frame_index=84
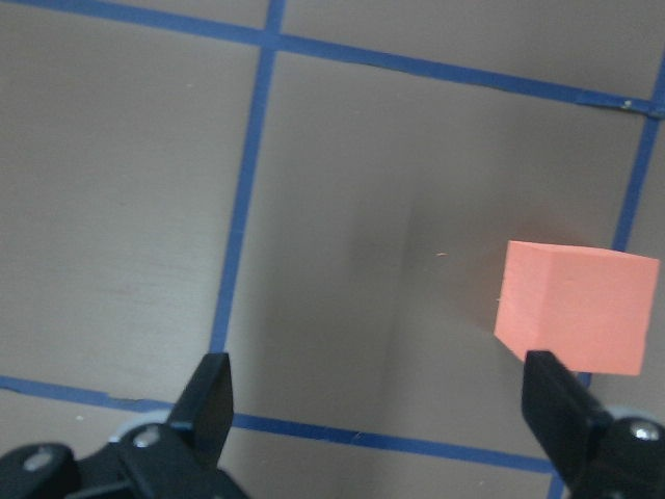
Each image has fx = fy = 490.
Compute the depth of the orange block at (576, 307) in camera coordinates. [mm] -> 254 mm
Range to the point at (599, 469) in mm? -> 86 mm
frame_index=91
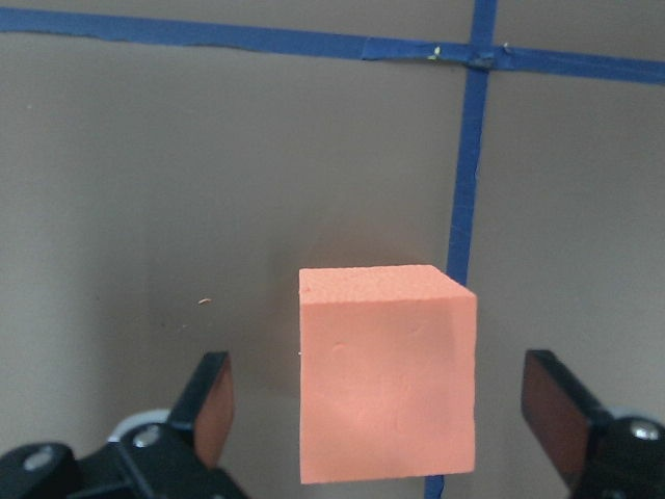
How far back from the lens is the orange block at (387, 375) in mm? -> 159 mm
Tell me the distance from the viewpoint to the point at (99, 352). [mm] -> 209 mm
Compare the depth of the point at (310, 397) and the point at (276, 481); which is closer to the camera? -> the point at (310, 397)
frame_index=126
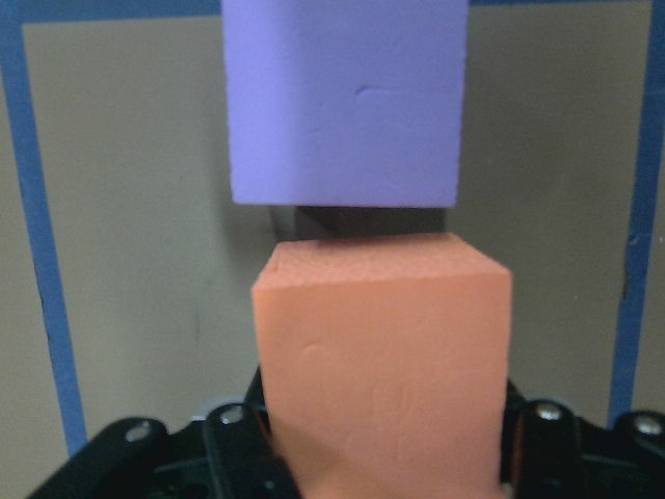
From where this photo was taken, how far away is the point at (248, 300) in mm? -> 200 mm
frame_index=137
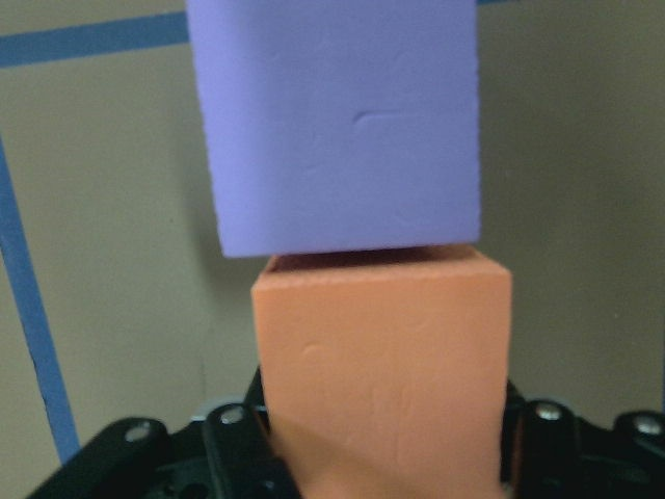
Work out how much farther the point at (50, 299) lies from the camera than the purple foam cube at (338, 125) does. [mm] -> 75 mm
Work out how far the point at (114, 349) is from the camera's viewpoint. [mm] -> 184 mm
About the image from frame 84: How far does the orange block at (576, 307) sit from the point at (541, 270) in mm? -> 25 mm
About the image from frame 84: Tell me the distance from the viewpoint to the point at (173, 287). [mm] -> 307 mm
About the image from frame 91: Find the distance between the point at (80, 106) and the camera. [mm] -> 195 mm
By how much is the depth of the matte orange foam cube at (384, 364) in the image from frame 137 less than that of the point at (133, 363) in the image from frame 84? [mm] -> 201 mm
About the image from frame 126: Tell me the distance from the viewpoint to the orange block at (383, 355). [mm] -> 114 mm
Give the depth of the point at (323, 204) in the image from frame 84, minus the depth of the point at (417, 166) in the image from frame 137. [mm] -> 197 mm
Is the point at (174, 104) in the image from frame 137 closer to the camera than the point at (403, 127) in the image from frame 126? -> no
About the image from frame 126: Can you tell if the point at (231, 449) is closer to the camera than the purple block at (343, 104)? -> yes
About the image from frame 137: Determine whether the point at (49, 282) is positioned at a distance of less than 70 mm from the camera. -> no
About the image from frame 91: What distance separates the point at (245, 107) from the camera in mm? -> 200 mm
